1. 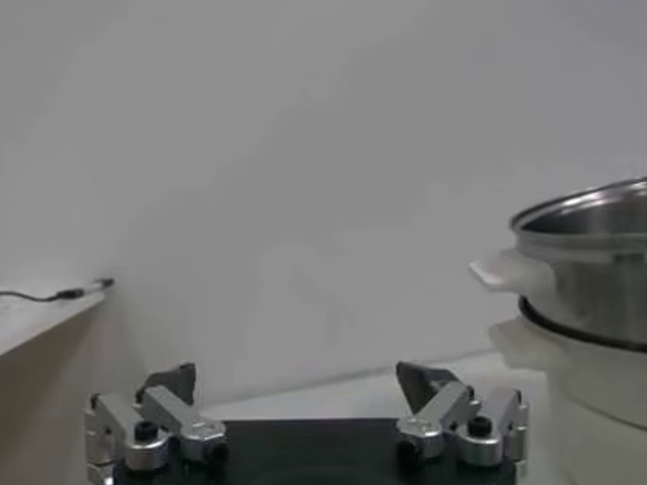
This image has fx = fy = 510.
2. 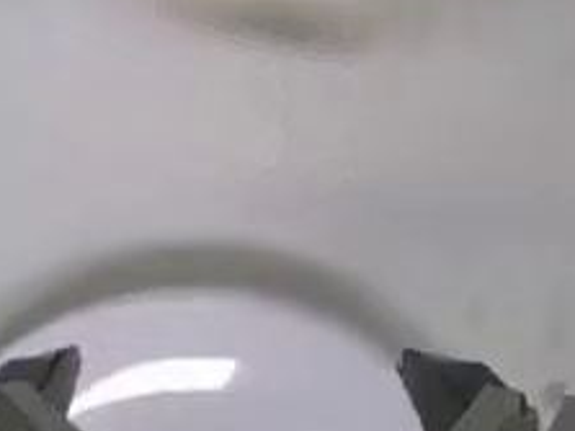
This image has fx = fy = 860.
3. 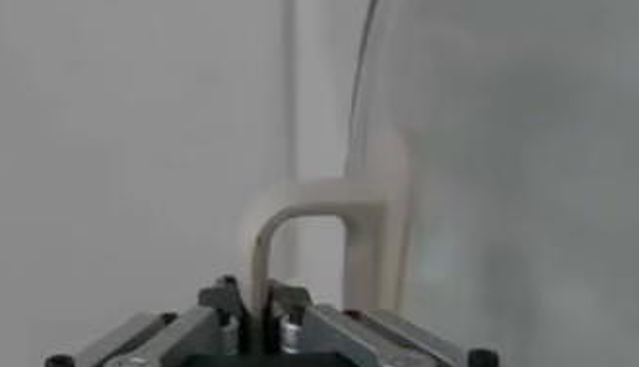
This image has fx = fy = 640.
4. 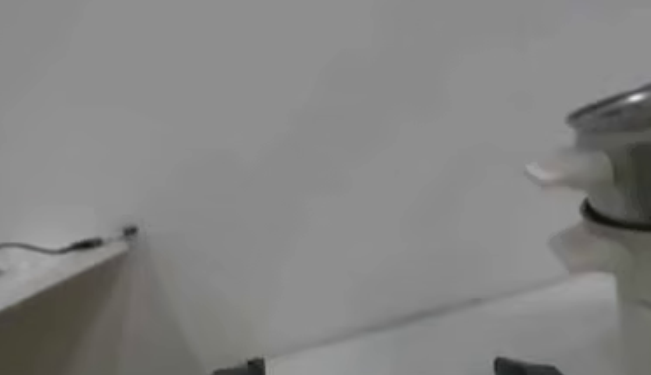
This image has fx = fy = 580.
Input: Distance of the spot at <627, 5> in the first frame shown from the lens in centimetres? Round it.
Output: 68cm
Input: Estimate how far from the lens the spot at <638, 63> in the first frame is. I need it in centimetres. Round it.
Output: 68cm
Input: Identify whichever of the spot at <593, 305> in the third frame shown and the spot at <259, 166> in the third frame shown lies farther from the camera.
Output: The spot at <259, 166> in the third frame shown
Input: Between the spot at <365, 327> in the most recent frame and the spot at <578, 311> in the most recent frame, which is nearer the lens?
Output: The spot at <578, 311> in the most recent frame
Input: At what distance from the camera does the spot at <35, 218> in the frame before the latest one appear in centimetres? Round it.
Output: 50cm
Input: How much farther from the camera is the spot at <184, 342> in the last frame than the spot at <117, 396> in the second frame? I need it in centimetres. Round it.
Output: 37cm
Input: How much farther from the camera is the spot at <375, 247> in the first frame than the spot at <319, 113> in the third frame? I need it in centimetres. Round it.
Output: 26cm
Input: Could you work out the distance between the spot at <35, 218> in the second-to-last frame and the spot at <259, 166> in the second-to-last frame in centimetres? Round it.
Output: 19cm
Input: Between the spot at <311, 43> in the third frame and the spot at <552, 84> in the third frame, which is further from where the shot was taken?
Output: The spot at <311, 43> in the third frame
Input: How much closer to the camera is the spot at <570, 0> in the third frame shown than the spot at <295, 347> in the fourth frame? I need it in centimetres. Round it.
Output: 55cm
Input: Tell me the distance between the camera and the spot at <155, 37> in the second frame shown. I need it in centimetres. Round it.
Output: 42cm
